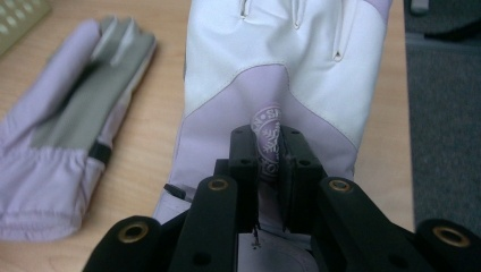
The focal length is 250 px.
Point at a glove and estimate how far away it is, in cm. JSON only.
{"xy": [283, 54], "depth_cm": 11.5}
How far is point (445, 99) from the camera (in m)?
0.932
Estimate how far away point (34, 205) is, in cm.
17.2
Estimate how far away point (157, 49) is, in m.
0.290
